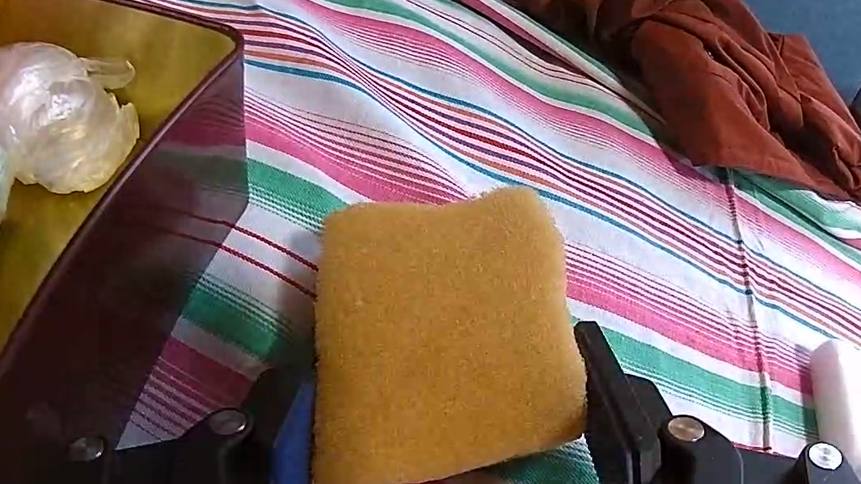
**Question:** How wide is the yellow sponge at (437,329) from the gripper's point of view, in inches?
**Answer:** Probably around 2.2 inches.

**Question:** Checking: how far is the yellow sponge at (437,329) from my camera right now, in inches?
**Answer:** Roughly 3.9 inches.

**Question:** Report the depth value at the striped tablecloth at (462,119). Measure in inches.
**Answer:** About 7.8 inches from the camera.

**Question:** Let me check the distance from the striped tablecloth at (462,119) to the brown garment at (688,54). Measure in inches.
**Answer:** It's about 4.9 inches.

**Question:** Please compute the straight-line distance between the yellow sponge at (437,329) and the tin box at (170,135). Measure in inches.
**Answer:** About 2.6 inches apart.

